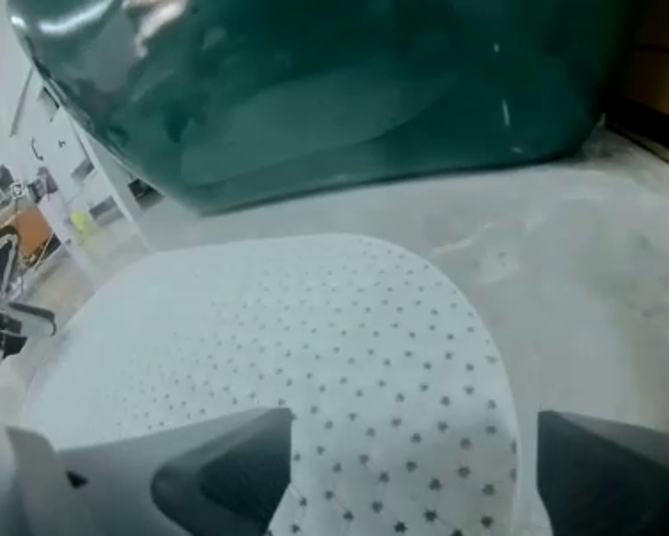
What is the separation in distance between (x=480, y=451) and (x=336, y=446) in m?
0.077

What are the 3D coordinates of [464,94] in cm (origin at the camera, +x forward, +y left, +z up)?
(24.6, -13.2, 19.7)

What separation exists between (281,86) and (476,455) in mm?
389

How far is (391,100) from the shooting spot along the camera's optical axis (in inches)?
10.88

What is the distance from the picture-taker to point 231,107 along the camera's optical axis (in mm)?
334

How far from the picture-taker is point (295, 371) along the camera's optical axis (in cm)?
18.1

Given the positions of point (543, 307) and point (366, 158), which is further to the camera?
point (366, 158)

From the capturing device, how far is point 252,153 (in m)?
0.379

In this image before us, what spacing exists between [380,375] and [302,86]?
0.316 m

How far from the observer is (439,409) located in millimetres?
125

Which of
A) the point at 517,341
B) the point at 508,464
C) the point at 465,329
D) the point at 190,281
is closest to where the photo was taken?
the point at 508,464

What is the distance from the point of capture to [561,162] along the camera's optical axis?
27.5 cm

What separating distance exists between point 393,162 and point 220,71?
0.817 feet

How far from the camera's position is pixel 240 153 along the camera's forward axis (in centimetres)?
38.3

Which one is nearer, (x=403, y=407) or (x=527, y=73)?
(x=403, y=407)

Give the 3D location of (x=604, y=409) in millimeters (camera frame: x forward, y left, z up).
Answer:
(81, -133, -74)

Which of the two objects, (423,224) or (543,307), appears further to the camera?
(423,224)

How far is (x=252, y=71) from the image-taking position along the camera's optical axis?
0.292 metres

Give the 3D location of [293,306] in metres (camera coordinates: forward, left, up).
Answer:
(0.229, 0.035, -0.032)

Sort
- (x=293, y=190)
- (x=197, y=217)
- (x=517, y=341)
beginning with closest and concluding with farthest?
1. (x=517, y=341)
2. (x=293, y=190)
3. (x=197, y=217)

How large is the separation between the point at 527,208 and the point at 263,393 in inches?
11.46

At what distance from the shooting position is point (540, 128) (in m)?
0.246

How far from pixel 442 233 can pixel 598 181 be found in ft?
0.734
